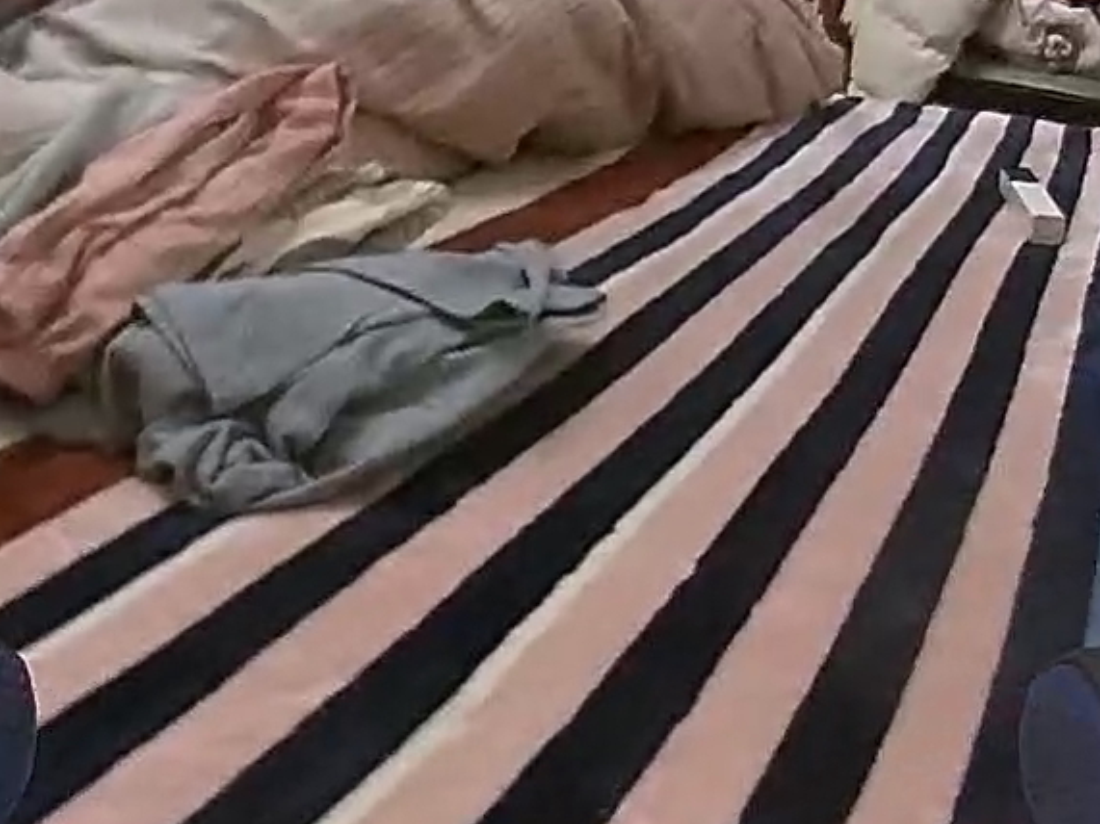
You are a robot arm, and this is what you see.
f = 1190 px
**how big is the grey-blue garment at <261, 391> lengthwise
Tell me briefly.**
Looks like 22.1 cm.

**Report the depth value at the grey-blue garment at <261, 391>. Tell me briefly.**
Estimated at 52.1 cm.

